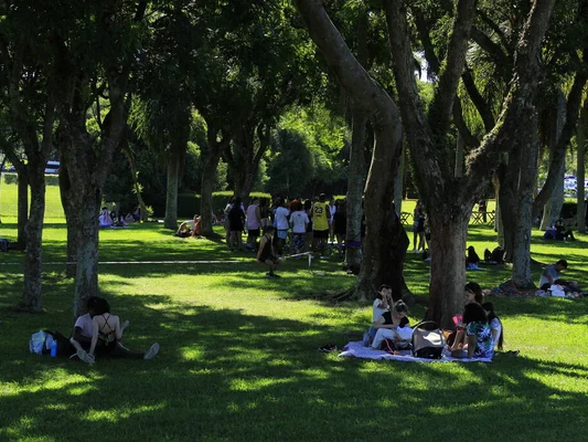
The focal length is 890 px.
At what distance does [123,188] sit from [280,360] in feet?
141

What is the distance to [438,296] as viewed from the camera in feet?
39.4

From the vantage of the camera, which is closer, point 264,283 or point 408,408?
point 408,408

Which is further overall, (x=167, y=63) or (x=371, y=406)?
(x=167, y=63)

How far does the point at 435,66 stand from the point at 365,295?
7436 millimetres

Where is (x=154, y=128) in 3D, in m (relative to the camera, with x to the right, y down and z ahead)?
(-4.89, -3.24, 31.27)

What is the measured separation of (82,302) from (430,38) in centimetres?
1221

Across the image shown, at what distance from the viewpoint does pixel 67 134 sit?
1186cm

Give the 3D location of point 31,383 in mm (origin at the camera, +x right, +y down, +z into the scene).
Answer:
(-2686, 1665, 9109)

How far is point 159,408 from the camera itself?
7.93 m

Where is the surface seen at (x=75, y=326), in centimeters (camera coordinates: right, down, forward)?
(-259, 125, 1056)

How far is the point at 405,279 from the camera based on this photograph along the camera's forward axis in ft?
64.1

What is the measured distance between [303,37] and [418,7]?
6108 millimetres

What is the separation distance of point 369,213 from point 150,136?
18.9m

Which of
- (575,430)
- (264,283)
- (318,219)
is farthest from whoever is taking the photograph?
(318,219)

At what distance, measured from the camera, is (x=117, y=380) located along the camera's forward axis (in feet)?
30.2

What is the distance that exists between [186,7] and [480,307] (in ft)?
24.0

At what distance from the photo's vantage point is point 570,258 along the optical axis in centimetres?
2545

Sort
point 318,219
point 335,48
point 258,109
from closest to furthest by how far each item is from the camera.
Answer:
point 335,48 → point 318,219 → point 258,109

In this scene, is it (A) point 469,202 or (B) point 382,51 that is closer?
(A) point 469,202

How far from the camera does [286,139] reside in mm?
65769

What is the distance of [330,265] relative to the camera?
22.5m

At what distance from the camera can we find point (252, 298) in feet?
53.7
